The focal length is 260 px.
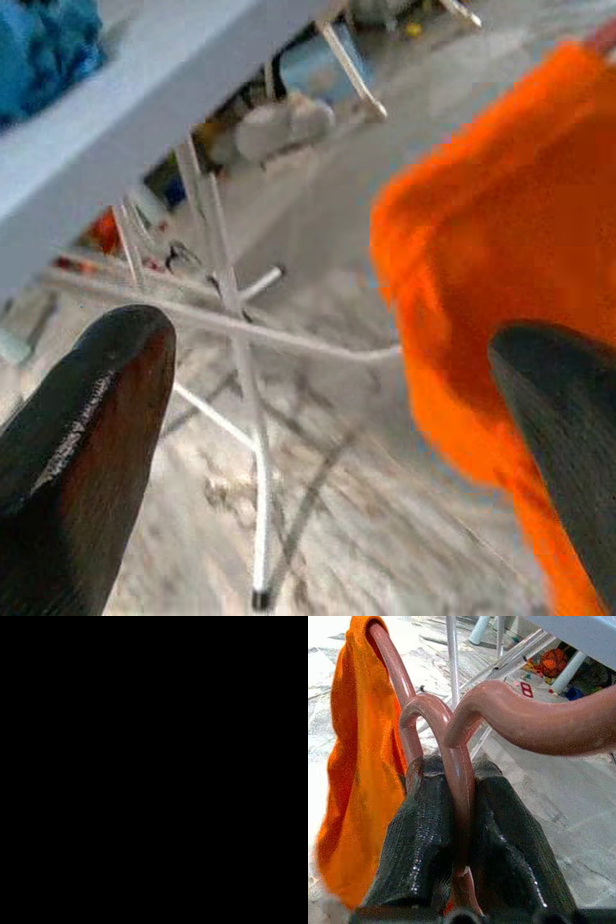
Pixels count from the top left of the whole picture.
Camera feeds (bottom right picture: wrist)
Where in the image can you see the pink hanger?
[457, 770]

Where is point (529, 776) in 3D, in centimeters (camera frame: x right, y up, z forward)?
(28.8, -2.6, 114.9)

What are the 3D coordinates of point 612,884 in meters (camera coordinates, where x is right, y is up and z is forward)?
(0.542, -0.410, 0.979)

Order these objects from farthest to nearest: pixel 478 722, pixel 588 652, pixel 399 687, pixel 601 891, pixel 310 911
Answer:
pixel 601 891 > pixel 310 911 > pixel 588 652 > pixel 399 687 > pixel 478 722

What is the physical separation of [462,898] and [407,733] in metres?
0.063

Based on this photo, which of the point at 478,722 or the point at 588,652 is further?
the point at 588,652

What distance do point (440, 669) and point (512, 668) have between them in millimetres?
857

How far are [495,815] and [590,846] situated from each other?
112.6 cm

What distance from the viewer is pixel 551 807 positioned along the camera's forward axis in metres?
1.087

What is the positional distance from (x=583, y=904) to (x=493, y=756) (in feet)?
2.037

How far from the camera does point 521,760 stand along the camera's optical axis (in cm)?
119.0

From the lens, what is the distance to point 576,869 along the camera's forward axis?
0.957 meters

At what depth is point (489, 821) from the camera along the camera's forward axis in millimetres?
62

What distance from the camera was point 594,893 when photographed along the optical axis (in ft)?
3.037

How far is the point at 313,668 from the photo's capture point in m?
1.065

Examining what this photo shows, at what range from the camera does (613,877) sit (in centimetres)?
99.5

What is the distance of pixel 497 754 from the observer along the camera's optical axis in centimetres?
115.7
